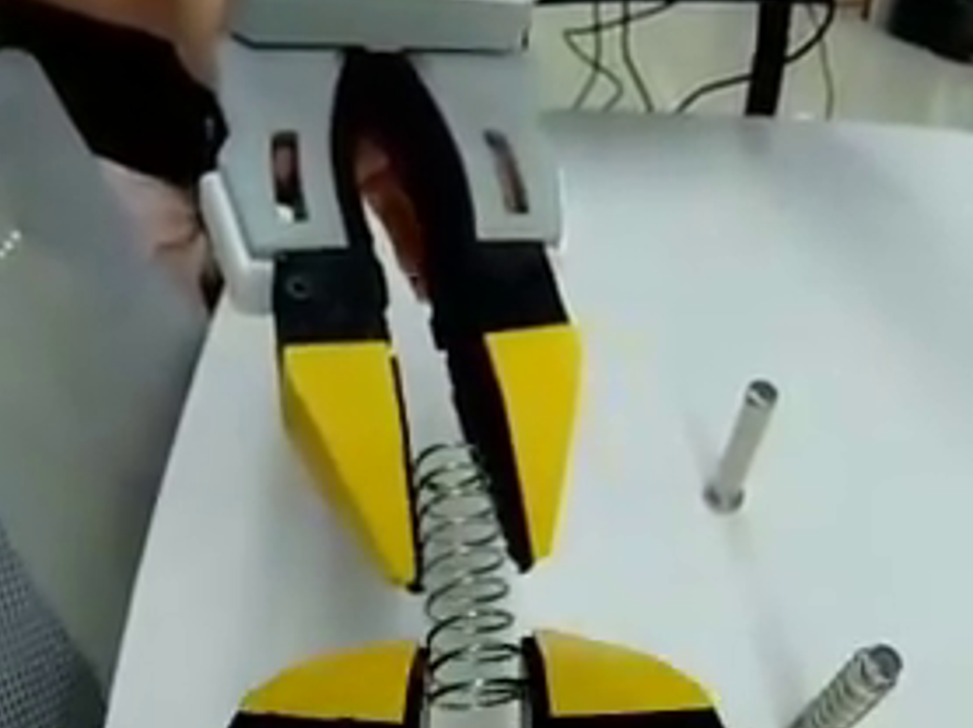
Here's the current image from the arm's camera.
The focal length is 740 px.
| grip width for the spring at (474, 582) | 0.7 in |
